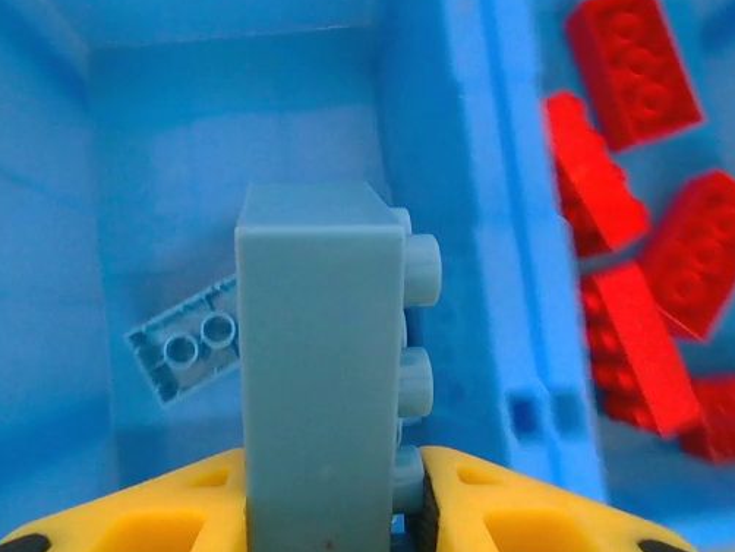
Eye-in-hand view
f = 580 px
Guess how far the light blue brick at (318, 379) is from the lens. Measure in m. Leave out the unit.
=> 0.070
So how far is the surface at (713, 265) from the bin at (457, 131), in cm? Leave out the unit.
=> 15.1
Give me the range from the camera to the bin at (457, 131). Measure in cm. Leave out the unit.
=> 14.9
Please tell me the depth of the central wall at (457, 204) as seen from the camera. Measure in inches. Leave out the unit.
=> 6.1
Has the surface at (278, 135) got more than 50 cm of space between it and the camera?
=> No.
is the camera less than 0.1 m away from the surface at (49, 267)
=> No.
